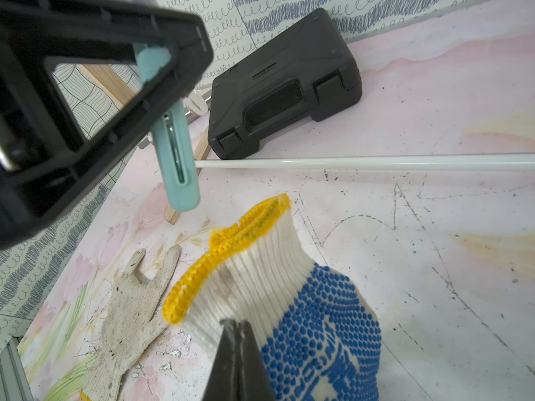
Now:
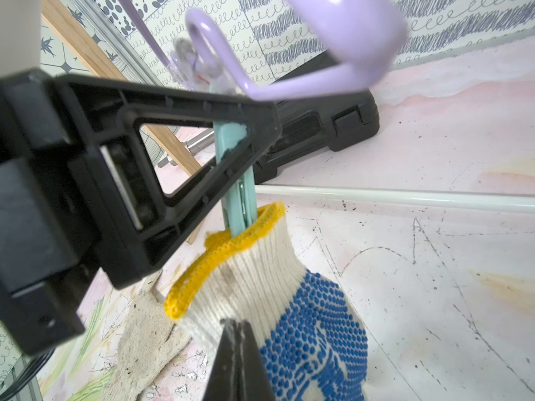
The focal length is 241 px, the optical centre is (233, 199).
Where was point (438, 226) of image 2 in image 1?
[419, 190]
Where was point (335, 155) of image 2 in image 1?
[318, 125]
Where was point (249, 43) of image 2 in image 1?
[228, 10]
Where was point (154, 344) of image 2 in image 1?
[138, 325]
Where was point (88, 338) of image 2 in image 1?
[72, 324]
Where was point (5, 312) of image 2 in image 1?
moved
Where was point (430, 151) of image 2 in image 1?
[412, 115]
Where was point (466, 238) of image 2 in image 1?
[446, 201]
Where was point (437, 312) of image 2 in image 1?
[416, 275]
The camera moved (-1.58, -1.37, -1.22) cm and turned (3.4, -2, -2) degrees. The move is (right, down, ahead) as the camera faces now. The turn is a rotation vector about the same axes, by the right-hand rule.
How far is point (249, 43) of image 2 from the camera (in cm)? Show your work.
Match in image 1: (228, 10)
Lens distortion: small, but non-square pixels can throw off triangulation
Depth by eye ≈ 52.0 cm
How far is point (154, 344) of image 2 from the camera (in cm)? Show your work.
Match in image 1: (138, 325)
Lens distortion: small, but non-square pixels can throw off triangulation
Depth by eye ≈ 35.7 cm
